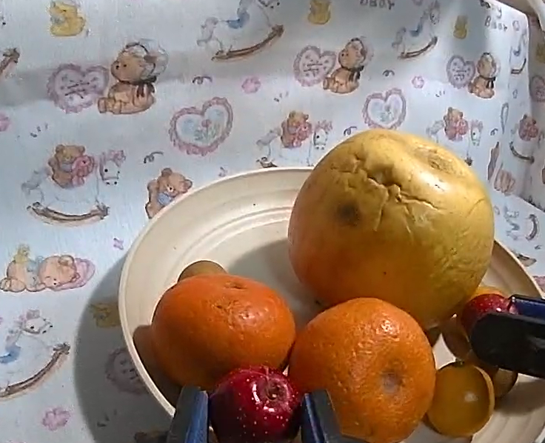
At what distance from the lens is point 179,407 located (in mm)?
103

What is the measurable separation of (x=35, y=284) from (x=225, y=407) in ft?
0.447

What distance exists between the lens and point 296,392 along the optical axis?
4.68 inches

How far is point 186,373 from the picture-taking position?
136 mm

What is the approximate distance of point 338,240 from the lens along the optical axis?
16.5cm

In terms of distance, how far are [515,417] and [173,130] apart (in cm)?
21.0

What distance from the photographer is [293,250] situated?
18.9 cm

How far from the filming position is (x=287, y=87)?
9.98 inches

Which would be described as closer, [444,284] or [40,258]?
[444,284]

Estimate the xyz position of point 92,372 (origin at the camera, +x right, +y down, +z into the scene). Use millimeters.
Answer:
(-72, 59, 164)

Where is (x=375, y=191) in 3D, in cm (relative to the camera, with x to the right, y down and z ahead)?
(3.7, -1.1, 16.0)

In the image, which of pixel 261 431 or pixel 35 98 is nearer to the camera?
pixel 261 431

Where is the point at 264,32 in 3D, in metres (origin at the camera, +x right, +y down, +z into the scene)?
(-0.003, -0.100, 0.224)

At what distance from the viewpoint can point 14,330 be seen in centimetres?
17.4

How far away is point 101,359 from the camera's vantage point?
0.556 feet

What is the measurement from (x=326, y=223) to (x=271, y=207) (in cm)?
8.2

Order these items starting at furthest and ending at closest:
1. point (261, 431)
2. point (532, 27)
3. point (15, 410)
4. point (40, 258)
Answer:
point (532, 27) > point (40, 258) > point (15, 410) > point (261, 431)

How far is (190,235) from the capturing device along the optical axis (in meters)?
0.215

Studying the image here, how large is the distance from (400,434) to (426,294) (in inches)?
2.12

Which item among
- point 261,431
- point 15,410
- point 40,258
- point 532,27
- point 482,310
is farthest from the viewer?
point 532,27

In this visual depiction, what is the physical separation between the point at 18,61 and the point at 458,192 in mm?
189

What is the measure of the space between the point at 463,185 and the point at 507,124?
0.814 feet
